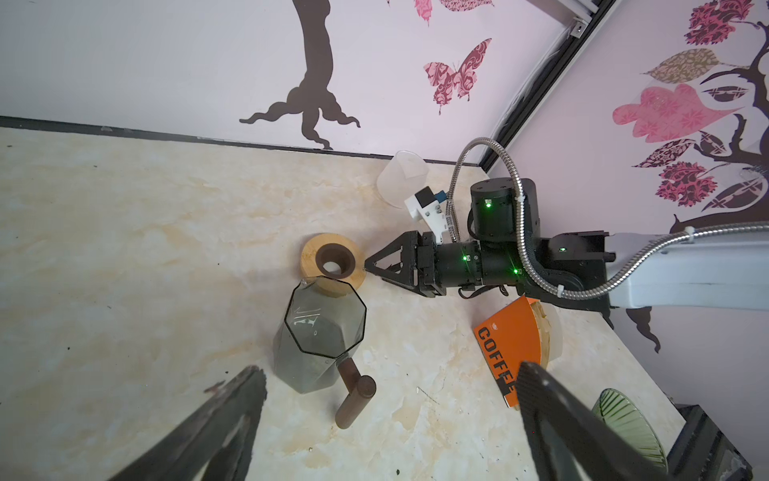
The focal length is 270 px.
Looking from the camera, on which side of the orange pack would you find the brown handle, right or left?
Left.
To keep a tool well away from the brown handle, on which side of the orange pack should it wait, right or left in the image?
Right.
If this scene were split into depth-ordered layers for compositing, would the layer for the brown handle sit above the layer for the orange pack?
Yes.
